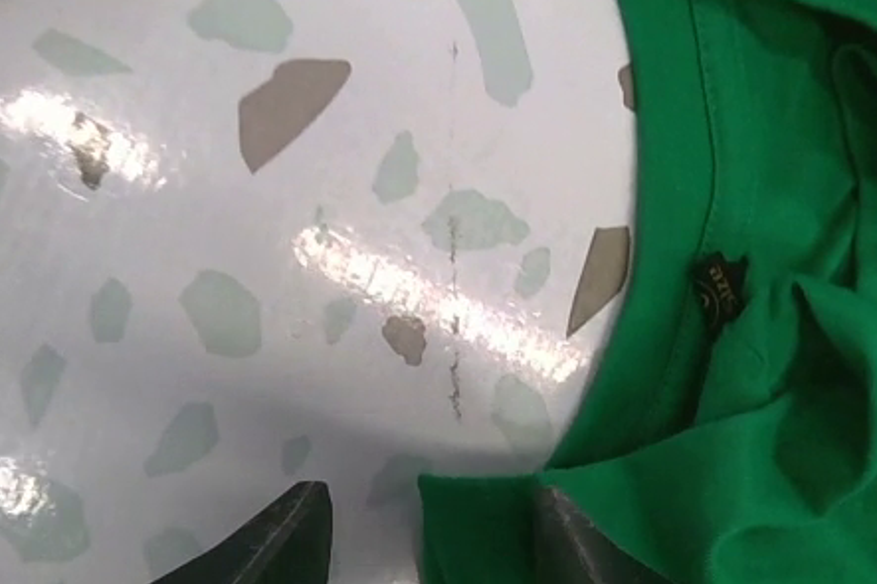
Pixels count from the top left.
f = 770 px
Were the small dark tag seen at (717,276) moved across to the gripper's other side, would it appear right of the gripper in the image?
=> no
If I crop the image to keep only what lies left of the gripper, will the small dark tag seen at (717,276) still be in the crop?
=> no
